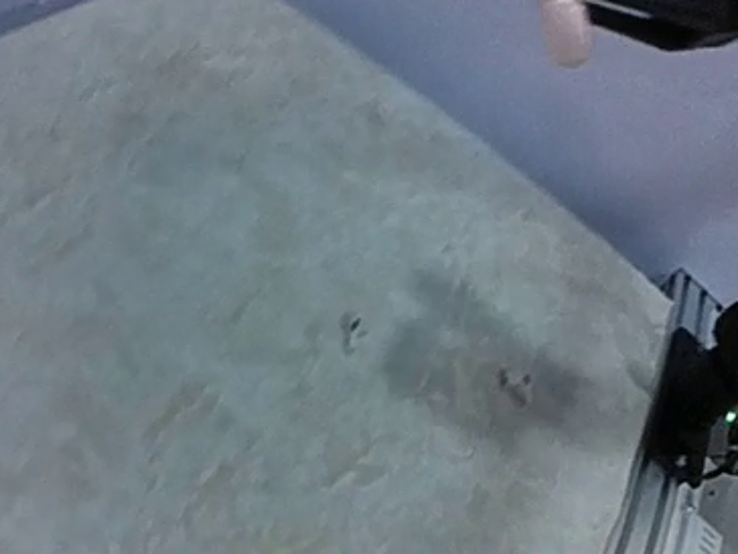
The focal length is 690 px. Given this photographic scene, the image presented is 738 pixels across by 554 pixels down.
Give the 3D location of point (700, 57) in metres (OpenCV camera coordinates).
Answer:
(0.362, -0.240, 0.671)

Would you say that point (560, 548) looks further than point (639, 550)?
No

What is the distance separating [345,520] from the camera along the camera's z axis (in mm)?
428

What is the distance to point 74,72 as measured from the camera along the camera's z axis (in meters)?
0.571

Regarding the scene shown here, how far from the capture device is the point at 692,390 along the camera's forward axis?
2.023 feet

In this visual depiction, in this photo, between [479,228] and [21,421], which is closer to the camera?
[21,421]

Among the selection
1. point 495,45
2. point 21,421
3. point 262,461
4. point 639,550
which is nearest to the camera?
point 21,421

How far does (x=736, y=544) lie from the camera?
573 millimetres

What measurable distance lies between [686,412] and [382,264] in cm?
33.0

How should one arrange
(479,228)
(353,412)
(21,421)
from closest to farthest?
(21,421)
(353,412)
(479,228)

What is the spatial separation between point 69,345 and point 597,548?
0.421 m

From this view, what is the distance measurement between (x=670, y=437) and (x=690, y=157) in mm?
327

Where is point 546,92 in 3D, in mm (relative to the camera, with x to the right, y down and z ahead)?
(209, -217, 776)

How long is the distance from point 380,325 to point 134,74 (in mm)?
327

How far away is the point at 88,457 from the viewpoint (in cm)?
37.8

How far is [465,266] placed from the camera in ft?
2.070

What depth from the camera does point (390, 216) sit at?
0.628 meters

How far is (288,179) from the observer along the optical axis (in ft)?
1.969

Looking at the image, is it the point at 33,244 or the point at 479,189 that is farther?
the point at 479,189

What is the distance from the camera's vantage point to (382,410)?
49.4 centimetres

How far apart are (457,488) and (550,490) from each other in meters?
0.088

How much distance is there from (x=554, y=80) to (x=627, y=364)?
1.097ft

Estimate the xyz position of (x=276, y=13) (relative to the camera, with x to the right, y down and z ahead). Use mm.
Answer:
(-105, -312, 771)
